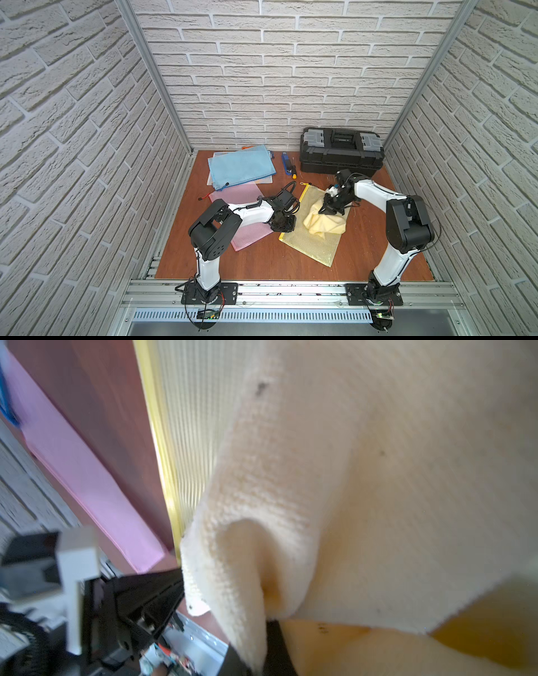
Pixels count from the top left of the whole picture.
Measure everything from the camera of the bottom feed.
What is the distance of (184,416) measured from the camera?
0.113 meters

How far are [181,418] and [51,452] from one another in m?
0.346

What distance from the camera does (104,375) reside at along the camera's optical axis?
0.136 m

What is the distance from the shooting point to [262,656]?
64mm

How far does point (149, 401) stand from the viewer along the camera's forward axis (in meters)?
0.118

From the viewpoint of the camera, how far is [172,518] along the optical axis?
0.184 meters

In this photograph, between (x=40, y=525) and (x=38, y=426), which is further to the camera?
(x=40, y=525)

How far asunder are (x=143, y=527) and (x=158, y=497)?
0.310 ft

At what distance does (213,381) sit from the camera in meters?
0.091

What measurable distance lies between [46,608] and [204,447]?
0.555 feet

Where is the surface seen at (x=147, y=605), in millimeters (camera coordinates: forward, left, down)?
(195, 117, 96)

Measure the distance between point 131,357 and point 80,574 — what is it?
0.503ft

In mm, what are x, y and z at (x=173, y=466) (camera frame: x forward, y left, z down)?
(145, 67, -28)

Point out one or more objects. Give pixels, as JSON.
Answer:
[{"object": "cloth", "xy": [378, 456]}]

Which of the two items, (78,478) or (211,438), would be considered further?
(78,478)

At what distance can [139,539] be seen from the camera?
289mm

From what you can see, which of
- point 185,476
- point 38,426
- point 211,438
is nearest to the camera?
point 211,438

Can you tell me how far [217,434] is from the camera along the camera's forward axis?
0.107 metres
